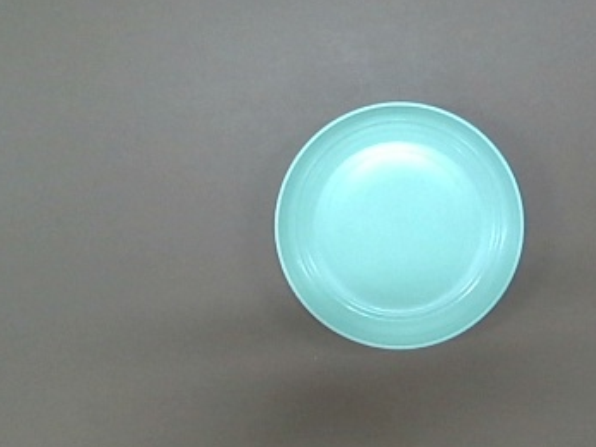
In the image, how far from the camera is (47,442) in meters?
0.594

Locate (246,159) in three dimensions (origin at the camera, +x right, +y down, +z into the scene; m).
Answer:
(-0.041, -0.053, 0.555)

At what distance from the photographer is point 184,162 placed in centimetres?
56.0

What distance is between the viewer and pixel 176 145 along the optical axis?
1.836ft

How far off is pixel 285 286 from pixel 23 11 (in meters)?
0.309

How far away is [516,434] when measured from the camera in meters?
0.553

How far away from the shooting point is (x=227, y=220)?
1.842 ft

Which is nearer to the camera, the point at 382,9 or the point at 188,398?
the point at 382,9

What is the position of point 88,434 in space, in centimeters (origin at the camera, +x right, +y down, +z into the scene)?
(-17.7, 18.0, 59.0)

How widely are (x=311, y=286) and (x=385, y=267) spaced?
63 millimetres

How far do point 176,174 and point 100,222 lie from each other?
75 mm

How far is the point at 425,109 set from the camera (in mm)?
507

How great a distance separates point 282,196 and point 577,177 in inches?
9.58

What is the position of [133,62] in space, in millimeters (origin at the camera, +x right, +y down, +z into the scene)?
(-133, -131, 557)

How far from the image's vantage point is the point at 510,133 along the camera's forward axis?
53.2cm

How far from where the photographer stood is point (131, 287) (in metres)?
0.575

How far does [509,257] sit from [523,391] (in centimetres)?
12.2

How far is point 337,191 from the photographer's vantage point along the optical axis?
545 mm

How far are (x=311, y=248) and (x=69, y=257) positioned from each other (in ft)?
0.667

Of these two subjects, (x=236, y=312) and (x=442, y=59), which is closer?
(x=442, y=59)

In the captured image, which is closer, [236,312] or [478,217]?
[478,217]
